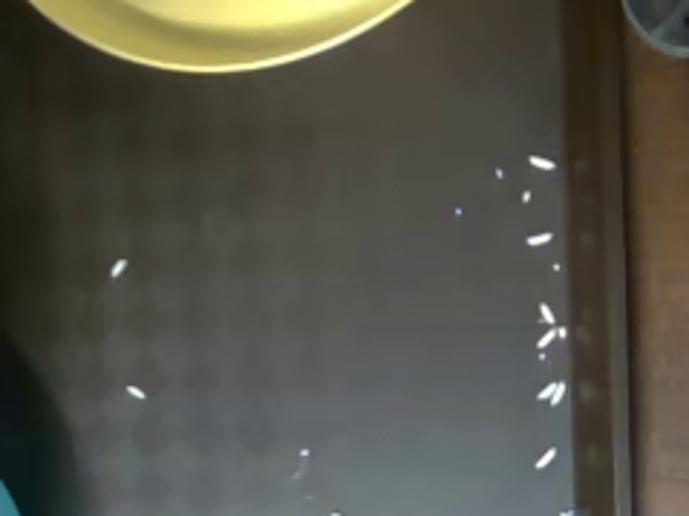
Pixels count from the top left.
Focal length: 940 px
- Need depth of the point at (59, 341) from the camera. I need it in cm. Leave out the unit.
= 29.3
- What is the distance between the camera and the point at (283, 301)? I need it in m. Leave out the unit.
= 0.273
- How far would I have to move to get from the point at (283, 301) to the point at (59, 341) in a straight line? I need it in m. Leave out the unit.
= 0.076
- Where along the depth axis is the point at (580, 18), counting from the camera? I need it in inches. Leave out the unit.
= 10.0
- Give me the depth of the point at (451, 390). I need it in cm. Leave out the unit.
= 25.8
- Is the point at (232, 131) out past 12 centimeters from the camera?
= Yes
